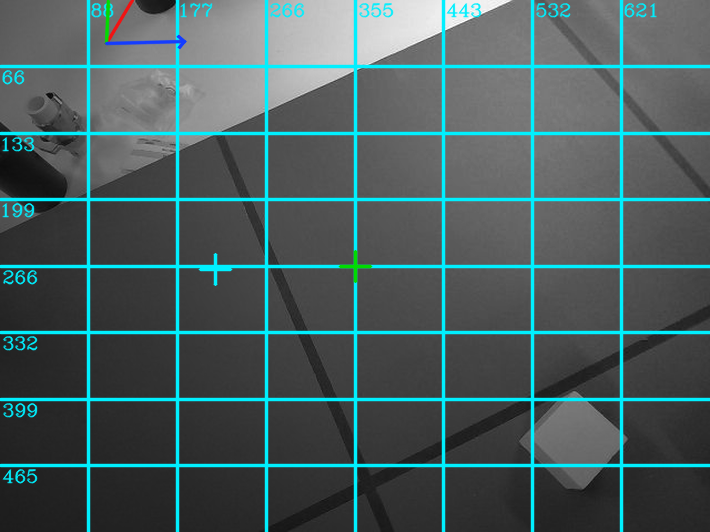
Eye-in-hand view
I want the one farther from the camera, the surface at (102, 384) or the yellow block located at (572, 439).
The surface at (102, 384)

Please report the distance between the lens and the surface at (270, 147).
Approx. 56.4 centimeters

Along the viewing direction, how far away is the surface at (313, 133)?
Approx. 56.5 centimeters

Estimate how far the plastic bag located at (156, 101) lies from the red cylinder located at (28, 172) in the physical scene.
Approx. 19.5 centimeters

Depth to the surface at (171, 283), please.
Approx. 51.9 centimeters

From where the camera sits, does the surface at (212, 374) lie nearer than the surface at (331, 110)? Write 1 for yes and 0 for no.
1

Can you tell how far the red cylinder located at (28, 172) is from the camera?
Approx. 63.4 centimeters

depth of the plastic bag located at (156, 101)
Approx. 72.8 centimeters

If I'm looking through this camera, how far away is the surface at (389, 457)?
Approx. 43.5 centimeters

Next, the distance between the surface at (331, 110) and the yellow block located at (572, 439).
Approx. 40.5 centimeters

